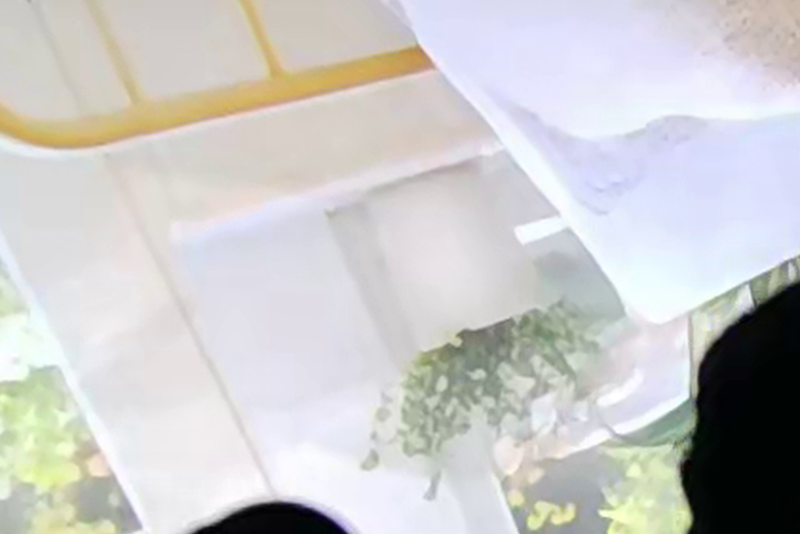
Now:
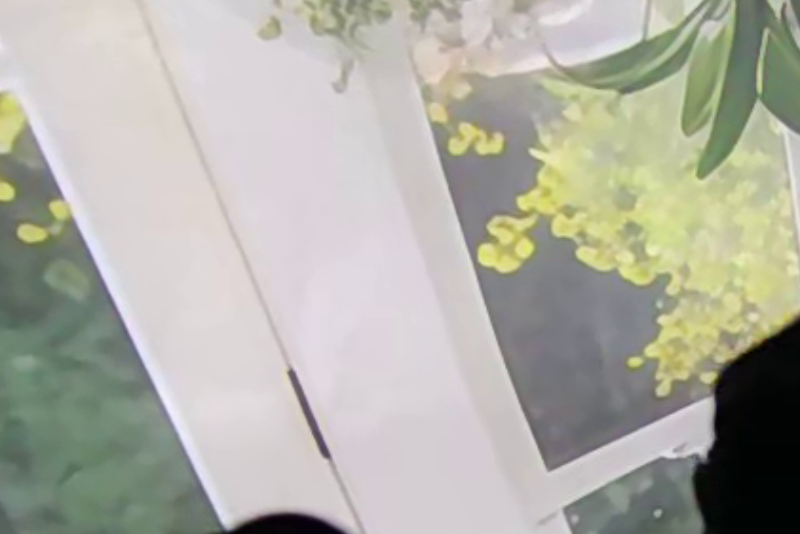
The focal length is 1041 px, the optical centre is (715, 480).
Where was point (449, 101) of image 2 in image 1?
[525, 486]
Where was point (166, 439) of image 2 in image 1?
out of view
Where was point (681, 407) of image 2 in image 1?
out of view
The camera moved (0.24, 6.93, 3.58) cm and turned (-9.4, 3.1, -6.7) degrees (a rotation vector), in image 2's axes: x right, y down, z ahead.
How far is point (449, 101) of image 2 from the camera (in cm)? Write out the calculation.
In image 1: (525, 486)
Lens distortion: small
With the camera's turn undone = (525, 486) rotated by (9.4, -3.1, 6.7) degrees = (474, 287)
Shift in y = 287 − 101 = 186 px
Pixels from centre = 287 − 480 = -193 px
Depth = (focal length × move down − pixels from centre × move ahead) ÷ shift = (1041 × 6.93 − (-193) × 3.58) ÷ 186 = (7214.13 − (-690.94)) ÷ 186 = 7905.07 ÷ 186 = 42.5 cm
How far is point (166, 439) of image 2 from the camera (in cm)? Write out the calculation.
In image 1: out of view, so can't triangulate
Depth ≈ 39.4 cm
